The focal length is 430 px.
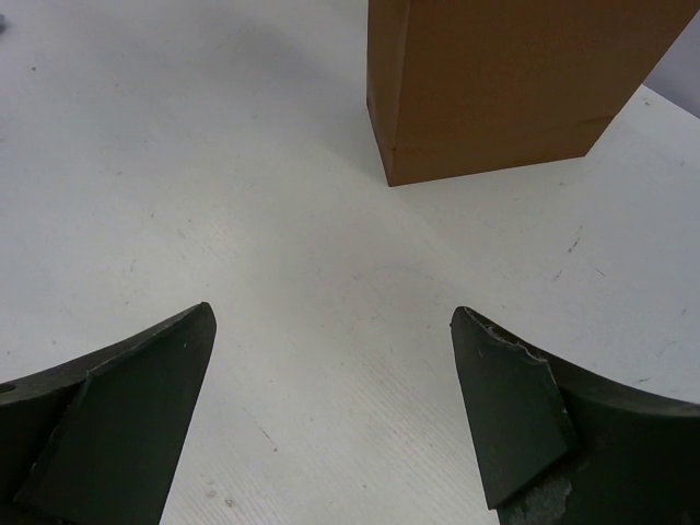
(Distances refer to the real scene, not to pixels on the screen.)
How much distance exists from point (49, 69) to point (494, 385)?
0.61 m

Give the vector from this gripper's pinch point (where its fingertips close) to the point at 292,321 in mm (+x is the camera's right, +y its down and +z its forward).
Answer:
(-44, 28, 222)

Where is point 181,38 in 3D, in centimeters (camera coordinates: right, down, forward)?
(-20.6, -28.0, 51.5)

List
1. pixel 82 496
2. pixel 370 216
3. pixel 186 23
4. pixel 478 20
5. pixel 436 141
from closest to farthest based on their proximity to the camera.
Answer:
pixel 82 496, pixel 478 20, pixel 436 141, pixel 370 216, pixel 186 23

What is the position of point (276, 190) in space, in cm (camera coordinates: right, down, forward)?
(-7.4, -7.8, 42.5)

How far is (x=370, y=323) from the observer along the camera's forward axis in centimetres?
37.0

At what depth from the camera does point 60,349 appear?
0.36m

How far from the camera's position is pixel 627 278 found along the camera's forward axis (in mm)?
385

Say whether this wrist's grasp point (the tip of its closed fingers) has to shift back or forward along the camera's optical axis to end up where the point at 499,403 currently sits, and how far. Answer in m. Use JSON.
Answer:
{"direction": "back", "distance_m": 0.044}

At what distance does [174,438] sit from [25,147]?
480 millimetres

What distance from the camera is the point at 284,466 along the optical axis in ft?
1.06

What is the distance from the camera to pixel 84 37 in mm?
519

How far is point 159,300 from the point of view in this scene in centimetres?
38.0

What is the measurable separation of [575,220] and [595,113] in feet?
0.32

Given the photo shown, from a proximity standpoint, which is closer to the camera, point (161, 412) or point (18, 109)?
point (161, 412)

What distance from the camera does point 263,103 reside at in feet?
1.55

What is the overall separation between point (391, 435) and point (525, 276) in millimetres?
185

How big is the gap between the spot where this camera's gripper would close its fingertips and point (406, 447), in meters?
0.22

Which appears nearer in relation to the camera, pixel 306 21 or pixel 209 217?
pixel 209 217

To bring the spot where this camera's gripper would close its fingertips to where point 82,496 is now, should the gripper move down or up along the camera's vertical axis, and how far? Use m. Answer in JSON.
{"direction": "down", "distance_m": 0.025}

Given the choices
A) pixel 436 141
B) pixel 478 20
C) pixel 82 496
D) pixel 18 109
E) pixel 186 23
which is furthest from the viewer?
pixel 186 23

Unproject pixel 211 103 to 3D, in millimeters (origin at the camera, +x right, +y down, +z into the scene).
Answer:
(-154, -184, 473)

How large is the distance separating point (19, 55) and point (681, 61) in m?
0.75

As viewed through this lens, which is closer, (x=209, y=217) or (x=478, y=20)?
(x=478, y=20)

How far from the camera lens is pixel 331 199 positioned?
42.1 cm

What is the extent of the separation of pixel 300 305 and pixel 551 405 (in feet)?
1.02

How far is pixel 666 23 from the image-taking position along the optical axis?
30.2cm
